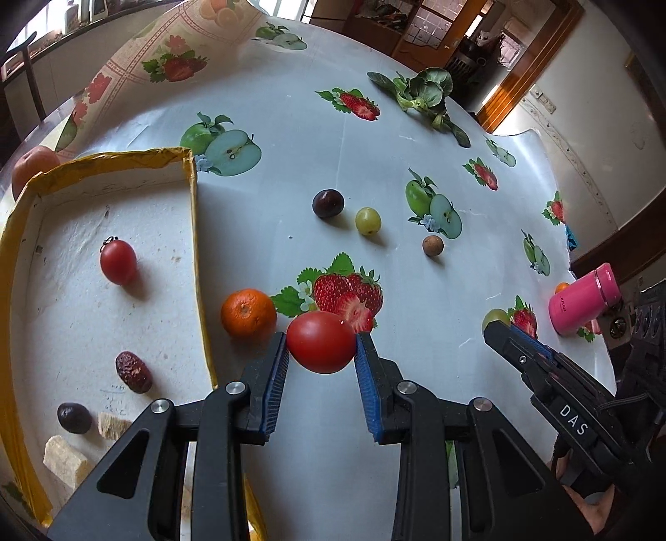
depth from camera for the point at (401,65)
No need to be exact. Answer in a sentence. The scene depth at the point at (401,65) is 36 cm.
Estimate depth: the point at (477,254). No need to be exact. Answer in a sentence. Seen from the camera, the point at (477,254) lies at a depth of 28 cm.
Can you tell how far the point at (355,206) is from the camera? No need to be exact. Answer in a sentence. The camera is separated from the point at (355,206) by 25 cm.
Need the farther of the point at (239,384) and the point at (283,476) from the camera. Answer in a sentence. Between the point at (239,384) and the point at (283,476), the greater distance from the camera belongs to the point at (283,476).
